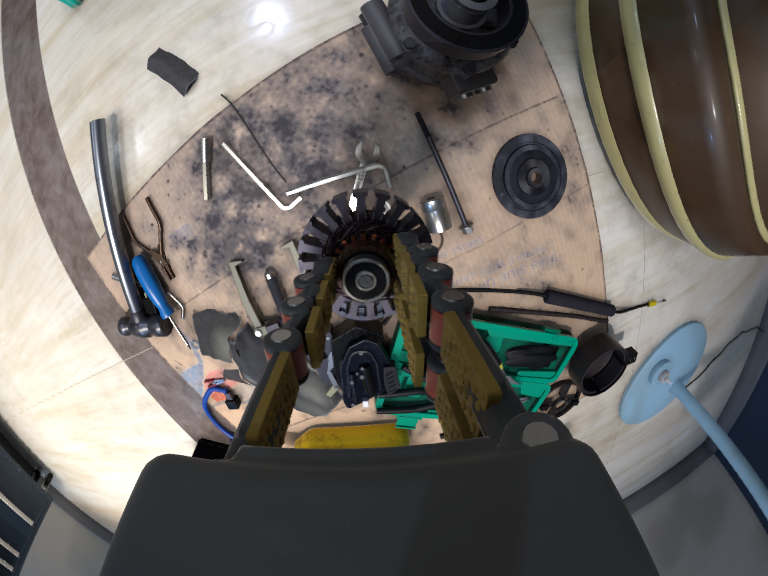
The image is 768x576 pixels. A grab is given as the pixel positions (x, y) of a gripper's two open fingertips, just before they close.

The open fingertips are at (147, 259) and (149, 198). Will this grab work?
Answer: No

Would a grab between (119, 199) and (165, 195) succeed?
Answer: No

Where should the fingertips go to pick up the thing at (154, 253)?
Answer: [[130, 243], [168, 214]]

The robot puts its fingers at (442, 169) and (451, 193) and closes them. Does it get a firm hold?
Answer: No

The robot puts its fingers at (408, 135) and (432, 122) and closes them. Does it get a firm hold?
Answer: No

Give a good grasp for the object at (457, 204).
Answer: [[435, 187], [458, 176]]

